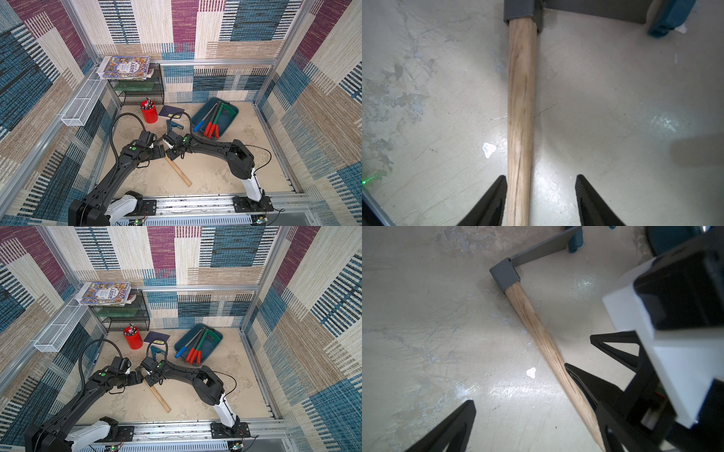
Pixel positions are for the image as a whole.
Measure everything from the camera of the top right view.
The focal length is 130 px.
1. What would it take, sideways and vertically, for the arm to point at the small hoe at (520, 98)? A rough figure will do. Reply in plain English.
2 centimeters to the left and 4 centimeters up, then it's aligned.
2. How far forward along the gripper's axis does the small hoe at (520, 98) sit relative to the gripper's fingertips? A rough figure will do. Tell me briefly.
5 centimeters.
